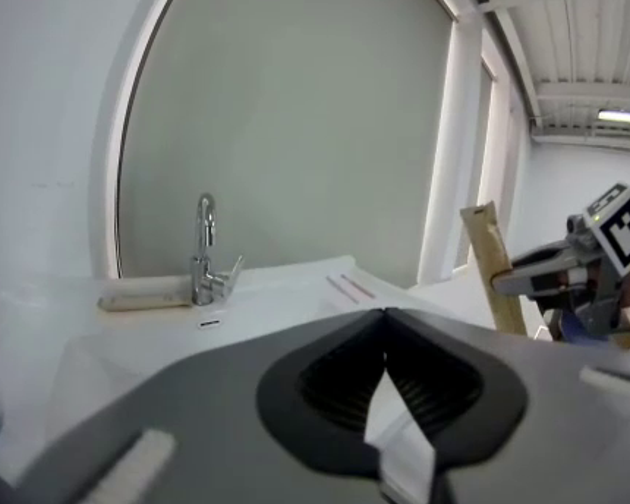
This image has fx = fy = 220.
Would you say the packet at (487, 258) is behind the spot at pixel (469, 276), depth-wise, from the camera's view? No
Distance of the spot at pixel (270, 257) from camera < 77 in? Yes
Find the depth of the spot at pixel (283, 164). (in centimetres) 71.1 cm or so.
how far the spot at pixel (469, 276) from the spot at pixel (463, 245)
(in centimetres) About 39.8 cm apart.
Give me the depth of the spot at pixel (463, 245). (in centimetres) I'd estimate 169.2 cm.
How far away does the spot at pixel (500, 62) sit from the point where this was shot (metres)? 1.036 m.
